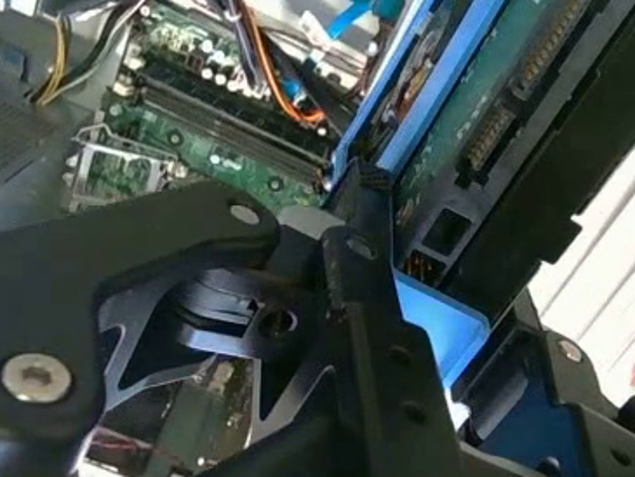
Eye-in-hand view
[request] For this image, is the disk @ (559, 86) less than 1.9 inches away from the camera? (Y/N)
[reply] N.
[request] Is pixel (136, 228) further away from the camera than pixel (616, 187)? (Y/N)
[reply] N.
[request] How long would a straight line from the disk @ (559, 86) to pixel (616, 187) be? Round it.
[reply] 16 inches.
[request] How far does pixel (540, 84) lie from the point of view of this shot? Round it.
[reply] 5 inches.
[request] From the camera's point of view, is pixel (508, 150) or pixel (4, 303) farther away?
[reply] Pixel (508, 150).
